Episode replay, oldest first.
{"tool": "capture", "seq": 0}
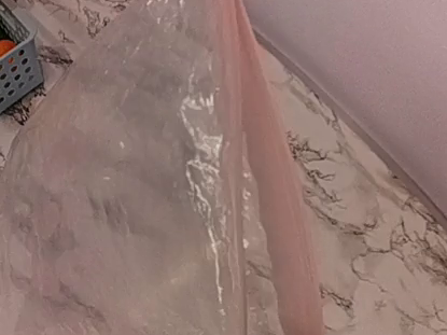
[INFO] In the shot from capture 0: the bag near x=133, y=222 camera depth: 360 mm.
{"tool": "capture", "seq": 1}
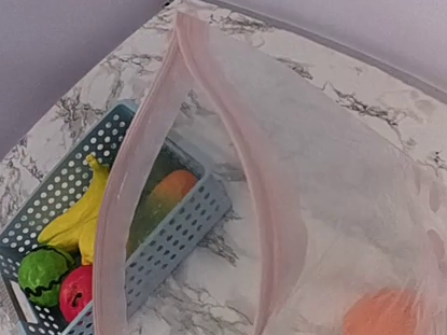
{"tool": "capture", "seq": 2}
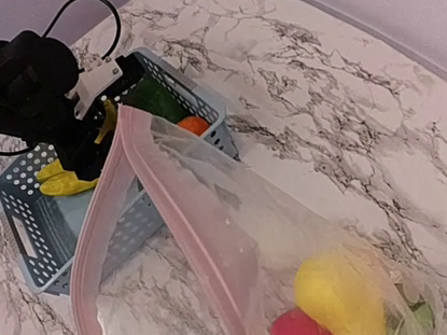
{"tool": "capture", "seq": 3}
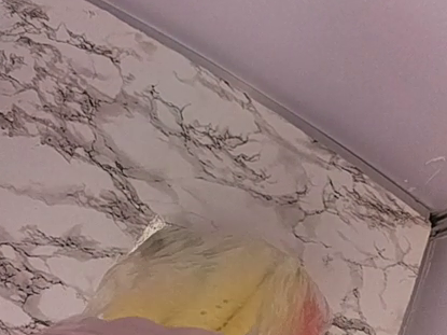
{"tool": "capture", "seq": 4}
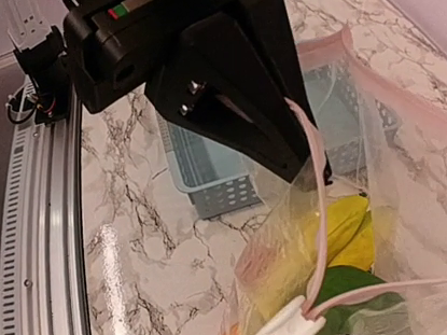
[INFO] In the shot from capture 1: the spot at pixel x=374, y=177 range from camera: 391 mm.
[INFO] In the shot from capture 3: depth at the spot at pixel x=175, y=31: 528 mm.
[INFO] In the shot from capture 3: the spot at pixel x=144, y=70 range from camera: 495 mm.
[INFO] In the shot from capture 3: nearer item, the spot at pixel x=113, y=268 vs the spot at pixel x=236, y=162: The spot at pixel x=113, y=268.
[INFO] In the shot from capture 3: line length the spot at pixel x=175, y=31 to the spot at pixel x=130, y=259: 333 mm.
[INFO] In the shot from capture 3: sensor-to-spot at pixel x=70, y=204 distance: 400 mm.
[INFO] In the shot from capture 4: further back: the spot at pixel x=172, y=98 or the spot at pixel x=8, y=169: The spot at pixel x=8, y=169.
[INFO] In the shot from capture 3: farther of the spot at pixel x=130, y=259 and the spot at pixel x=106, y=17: The spot at pixel x=106, y=17.
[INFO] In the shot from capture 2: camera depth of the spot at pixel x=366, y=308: 264 mm.
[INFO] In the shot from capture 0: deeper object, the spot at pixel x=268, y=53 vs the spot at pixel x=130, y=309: The spot at pixel x=268, y=53.
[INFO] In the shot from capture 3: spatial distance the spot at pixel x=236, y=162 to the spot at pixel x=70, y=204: 211 mm.
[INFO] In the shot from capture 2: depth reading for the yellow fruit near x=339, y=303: 263 mm.
